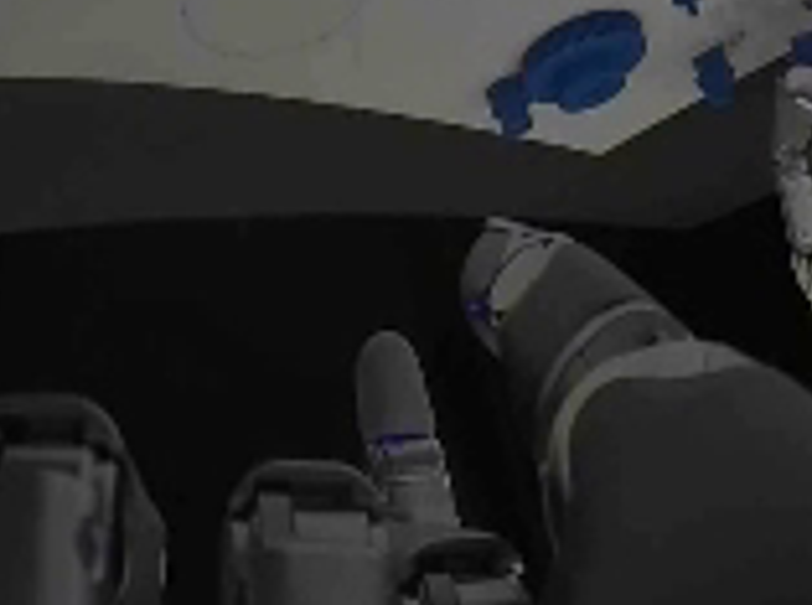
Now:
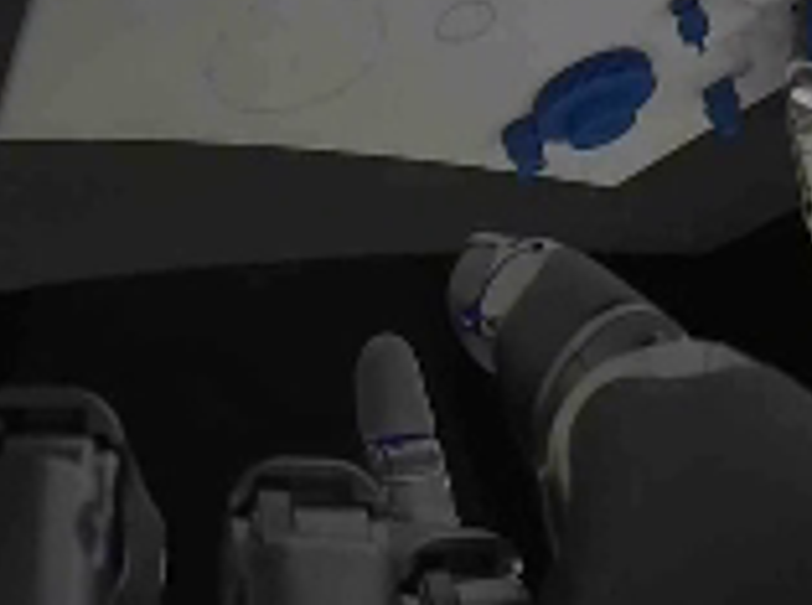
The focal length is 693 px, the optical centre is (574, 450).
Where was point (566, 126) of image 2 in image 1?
[553, 87]
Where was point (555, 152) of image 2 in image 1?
[541, 114]
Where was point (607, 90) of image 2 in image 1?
[596, 51]
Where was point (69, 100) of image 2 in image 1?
[42, 36]
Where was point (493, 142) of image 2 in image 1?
[478, 99]
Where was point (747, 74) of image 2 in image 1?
[739, 45]
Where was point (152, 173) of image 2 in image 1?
[128, 117]
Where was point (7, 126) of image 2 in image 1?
out of view
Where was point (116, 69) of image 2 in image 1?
[91, 5]
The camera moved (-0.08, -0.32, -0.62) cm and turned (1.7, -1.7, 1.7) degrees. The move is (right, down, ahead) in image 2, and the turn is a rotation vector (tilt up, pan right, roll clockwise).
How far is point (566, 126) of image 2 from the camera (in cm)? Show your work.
Same point in image 1: (553, 87)
Lens distortion: too large to triangulate
Depth: about 32.0 cm
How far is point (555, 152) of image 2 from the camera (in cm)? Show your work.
Same point in image 1: (541, 114)
Lens distortion: too large to triangulate
Depth: about 39.2 cm
